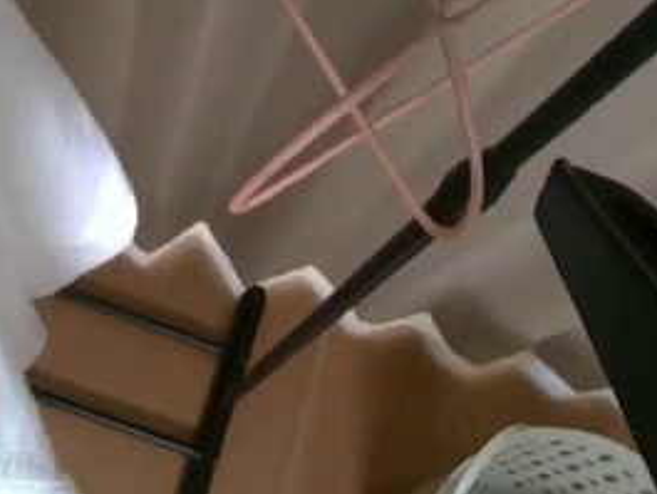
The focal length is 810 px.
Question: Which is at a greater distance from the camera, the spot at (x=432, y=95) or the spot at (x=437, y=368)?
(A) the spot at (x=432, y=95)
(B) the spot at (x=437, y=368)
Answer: B

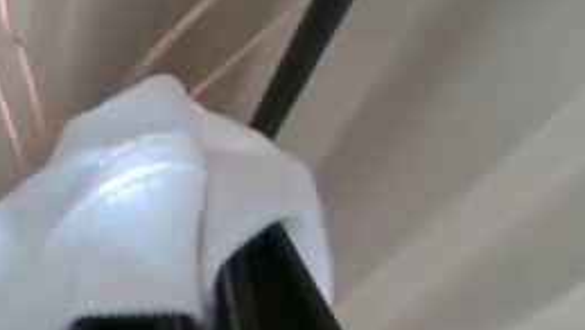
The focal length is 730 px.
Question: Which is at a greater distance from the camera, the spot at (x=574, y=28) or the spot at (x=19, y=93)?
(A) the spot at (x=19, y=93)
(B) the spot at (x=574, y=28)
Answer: A

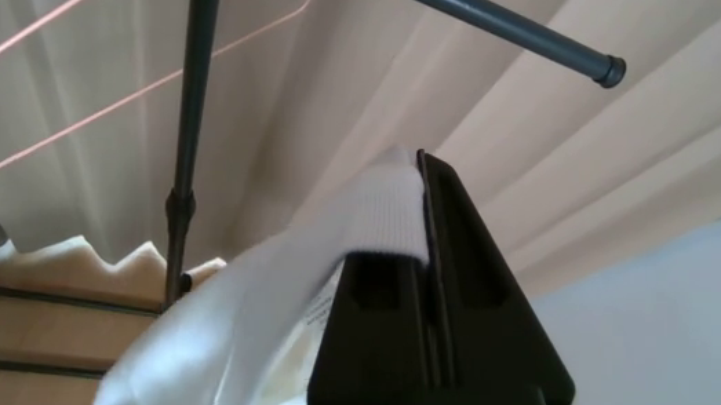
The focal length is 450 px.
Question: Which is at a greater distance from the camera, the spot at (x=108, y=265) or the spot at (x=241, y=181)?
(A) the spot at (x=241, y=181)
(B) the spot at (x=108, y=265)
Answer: B

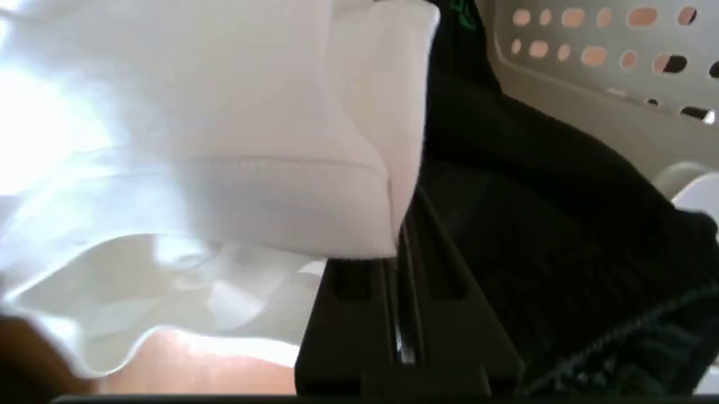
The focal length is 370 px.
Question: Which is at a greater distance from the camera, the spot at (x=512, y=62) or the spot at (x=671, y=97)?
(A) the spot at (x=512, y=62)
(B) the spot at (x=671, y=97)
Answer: A

